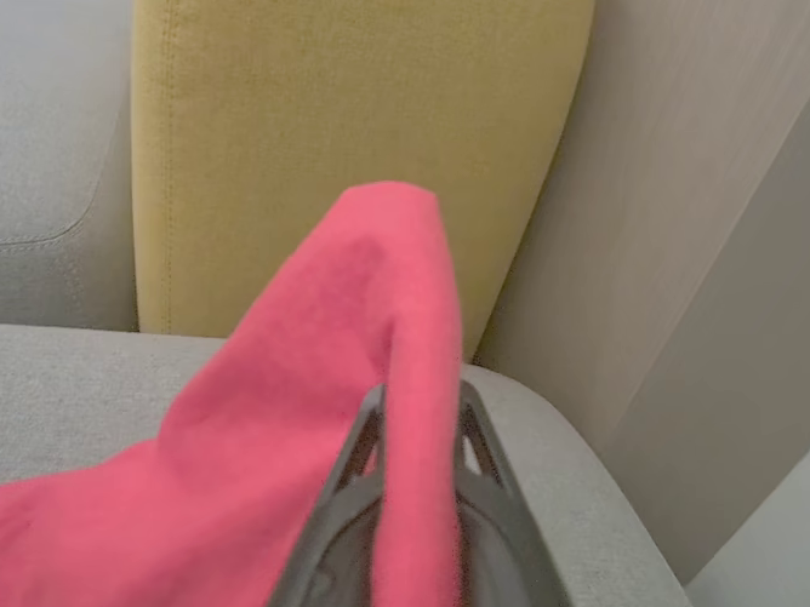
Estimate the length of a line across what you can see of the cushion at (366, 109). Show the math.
True size: about 30.2 cm
Edges: (133, 103), (568, 115)
Apparent size = sqrt((568 - 133)^2 + (115 - 103)^2) = 435 px
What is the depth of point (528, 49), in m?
0.398
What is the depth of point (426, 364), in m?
0.091
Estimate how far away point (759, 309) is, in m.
0.394
